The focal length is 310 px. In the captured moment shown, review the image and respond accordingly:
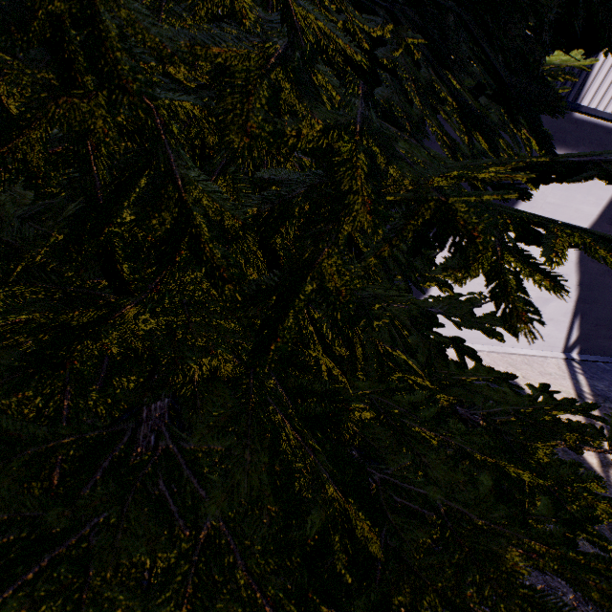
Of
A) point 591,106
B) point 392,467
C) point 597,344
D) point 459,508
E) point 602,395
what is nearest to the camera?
point 459,508

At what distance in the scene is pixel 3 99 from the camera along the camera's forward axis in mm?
1020

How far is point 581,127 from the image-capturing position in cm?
523

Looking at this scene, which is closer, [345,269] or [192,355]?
[345,269]

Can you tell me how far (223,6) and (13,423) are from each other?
1.18m

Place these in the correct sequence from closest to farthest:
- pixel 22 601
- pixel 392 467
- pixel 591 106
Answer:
pixel 22 601
pixel 392 467
pixel 591 106

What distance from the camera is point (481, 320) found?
3184 millimetres

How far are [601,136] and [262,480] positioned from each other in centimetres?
776

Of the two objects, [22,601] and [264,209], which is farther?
[264,209]

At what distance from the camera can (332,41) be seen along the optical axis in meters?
1.14

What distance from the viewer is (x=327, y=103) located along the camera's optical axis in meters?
0.95

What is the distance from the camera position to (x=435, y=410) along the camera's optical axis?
57.7 inches

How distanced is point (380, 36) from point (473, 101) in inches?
27.9

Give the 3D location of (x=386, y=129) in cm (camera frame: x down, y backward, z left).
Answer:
(-80, -138, -36)

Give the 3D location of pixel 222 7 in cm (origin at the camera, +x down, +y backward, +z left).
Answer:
(-83, -85, 23)

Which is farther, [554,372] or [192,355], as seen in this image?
[554,372]

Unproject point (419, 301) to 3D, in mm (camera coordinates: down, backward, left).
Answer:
(-49, -3473, -1286)

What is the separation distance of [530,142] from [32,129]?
2.55 m

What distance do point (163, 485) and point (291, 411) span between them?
45cm

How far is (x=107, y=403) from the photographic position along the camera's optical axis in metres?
0.84

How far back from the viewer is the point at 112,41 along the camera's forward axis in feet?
1.99

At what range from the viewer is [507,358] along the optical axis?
7.77 meters

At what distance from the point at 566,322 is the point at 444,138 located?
8.60 metres
